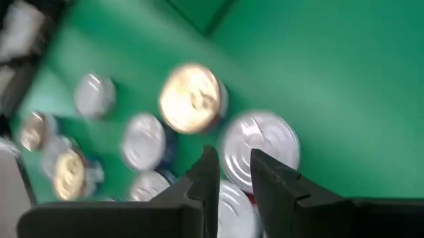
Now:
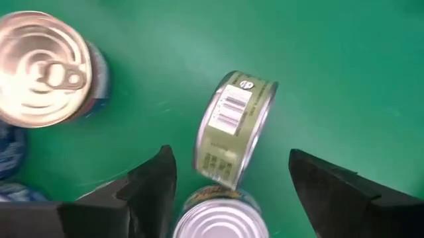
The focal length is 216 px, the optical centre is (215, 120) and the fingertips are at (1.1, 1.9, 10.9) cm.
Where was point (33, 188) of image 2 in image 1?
[176, 175]
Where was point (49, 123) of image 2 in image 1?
[191, 132]
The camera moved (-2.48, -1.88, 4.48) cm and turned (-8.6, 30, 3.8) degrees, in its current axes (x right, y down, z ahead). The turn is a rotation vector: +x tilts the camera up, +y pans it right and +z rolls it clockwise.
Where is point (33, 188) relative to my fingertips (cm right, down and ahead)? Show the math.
Match in image 1: (176, 175)
Lens distortion: small
Corrected for the turn = (176, 175) rotated by (8.6, -30, -3.8) degrees = (40, 159)
Disparity in y = 159 − 188 = -29 px
Pixels from centre = 159 − 120 = 39 px
Depth = (focal length × move down − pixels from centre × move ahead) ÷ disparity = (216 × (-1.88) − 39 × 4.48) ÷ (-29) = (-406.08 − 174.72) ÷ (-29) = -580.8 ÷ (-29) = 20.0 cm
Right of the camera ≈ -17.1 cm
Down from the camera ≈ 6.4 cm
Offset = (right, down, depth) − fingertips = (-17.1, 6.4, 20.0) − (1.1, 1.9, 10.9) = (-18.2, 4.5, 9.1) cm
Between the fingers? no
